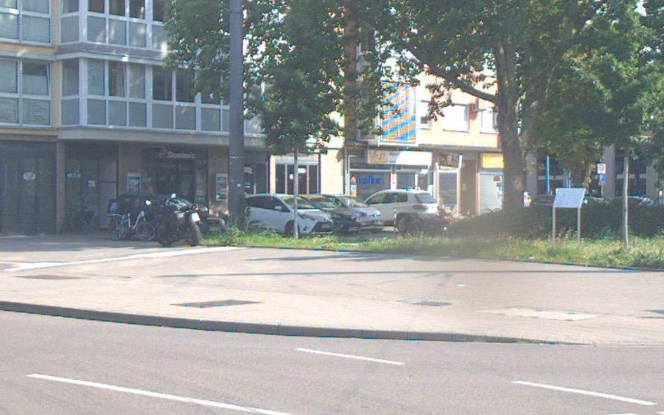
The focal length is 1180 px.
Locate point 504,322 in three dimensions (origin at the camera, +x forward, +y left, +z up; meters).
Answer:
(12.65, -1.84, -1.17)

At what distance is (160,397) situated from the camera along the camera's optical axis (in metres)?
7.60

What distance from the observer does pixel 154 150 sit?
44619mm

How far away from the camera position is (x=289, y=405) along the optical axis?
23.8 feet

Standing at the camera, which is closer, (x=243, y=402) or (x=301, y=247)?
(x=243, y=402)

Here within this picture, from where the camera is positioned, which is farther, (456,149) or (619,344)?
(456,149)

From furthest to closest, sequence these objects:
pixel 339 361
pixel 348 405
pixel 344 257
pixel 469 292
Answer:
1. pixel 344 257
2. pixel 469 292
3. pixel 339 361
4. pixel 348 405

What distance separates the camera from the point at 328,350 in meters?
9.82

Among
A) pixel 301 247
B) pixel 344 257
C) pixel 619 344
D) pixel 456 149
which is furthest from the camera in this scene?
pixel 456 149

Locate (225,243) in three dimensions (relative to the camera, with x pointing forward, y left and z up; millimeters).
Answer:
(25292, 2284, -732)

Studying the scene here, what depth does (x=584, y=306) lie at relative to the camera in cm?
1427

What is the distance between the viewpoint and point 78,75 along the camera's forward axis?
4031cm

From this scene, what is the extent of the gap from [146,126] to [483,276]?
85.1 ft

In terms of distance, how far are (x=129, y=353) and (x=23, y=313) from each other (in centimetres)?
375

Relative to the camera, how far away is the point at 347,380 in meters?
8.32

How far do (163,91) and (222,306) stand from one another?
98.4ft

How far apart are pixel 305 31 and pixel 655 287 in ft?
61.4

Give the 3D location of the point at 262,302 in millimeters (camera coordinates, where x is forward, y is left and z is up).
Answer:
(13746, 814, -1053)

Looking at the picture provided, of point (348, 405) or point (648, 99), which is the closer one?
point (348, 405)

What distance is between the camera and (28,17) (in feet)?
133

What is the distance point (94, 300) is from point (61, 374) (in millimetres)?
6036

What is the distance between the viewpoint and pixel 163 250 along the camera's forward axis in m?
23.8

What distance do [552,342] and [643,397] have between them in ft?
9.75
